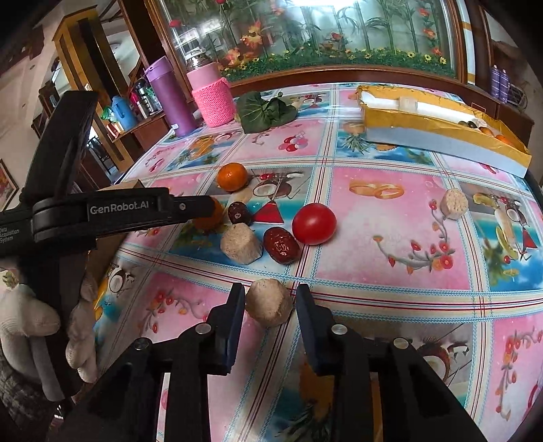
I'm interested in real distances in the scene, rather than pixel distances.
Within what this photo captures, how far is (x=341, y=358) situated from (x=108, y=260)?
0.278 meters

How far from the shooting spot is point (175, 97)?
0.380 metres

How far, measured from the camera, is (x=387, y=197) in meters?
0.163

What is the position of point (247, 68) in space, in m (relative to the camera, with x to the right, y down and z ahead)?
(-0.127, -1.031, 0.994)

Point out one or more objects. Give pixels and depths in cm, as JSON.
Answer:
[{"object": "tomato", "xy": [314, 223], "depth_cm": 13.9}]

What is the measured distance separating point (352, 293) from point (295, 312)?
3.9cm

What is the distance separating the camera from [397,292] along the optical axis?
11.3cm

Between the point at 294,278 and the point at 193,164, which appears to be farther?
the point at 193,164

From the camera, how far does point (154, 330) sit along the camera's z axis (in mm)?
140

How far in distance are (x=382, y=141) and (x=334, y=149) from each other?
0.065 meters

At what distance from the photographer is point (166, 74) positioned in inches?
13.10

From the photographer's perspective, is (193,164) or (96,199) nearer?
(96,199)

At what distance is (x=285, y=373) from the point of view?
103 mm

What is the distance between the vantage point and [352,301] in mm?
121

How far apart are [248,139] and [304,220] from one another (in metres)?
0.233

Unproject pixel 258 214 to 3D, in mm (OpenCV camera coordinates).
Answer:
(-9, -19, 192)

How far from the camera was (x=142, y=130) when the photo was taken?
1301 mm

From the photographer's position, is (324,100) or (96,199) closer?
(96,199)
